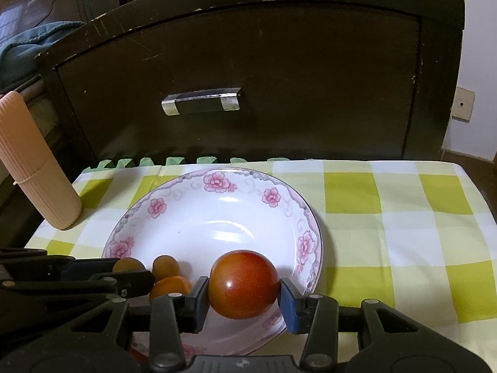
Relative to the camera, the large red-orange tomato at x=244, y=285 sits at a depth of 12.1 centimetres.
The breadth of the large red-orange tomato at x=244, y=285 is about 3.6 centimetres.
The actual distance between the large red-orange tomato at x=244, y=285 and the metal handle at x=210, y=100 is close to 20.3 centimetres.
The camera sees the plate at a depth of 24.8 centimetres.
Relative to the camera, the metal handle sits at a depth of 24.6 centimetres.
